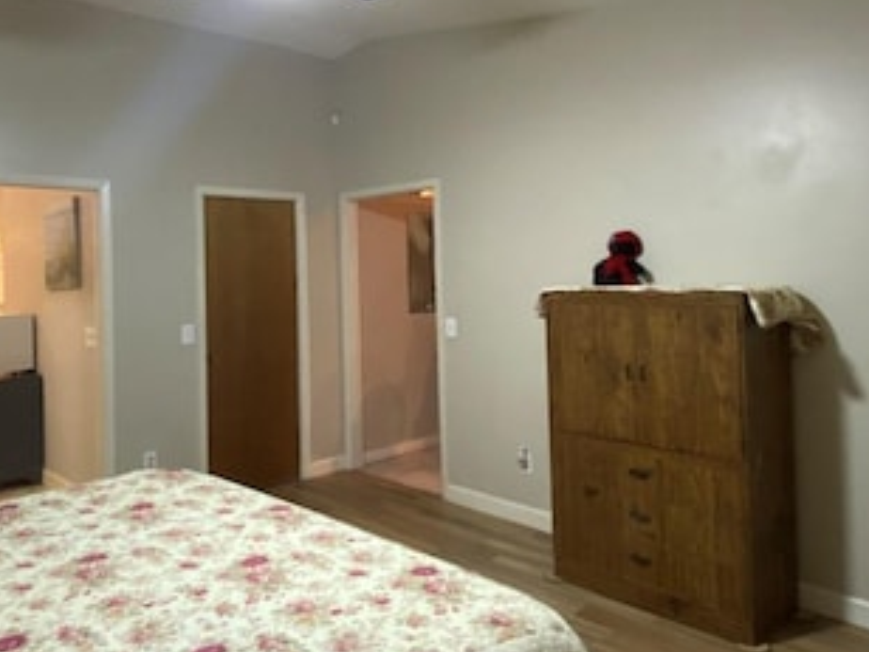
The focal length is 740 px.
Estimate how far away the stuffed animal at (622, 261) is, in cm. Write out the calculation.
Edges: (592, 277), (653, 277)
Actual size ≈ 29.6 cm
Size in pixels = 653 - 592 = 61 px
Depth = focal length × actual size / size in pixels = 740 × 29.6 / 61 = 359.1 cm
